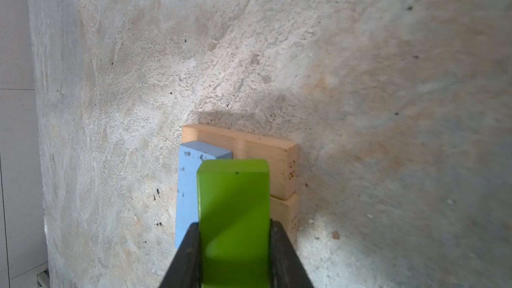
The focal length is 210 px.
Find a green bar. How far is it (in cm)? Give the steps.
Position in the image: (232, 182)
Opposite edges: (199, 224), (269, 224)
Size in the image = 269 - 199 = 70 px
Actual size ≈ 2.8 cm
Distance = focal length * actual size / size in the image = 210 * 2.8 / 70 = 8.4 cm
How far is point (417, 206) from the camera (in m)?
0.09
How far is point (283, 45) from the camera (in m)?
0.12
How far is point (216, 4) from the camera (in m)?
0.14
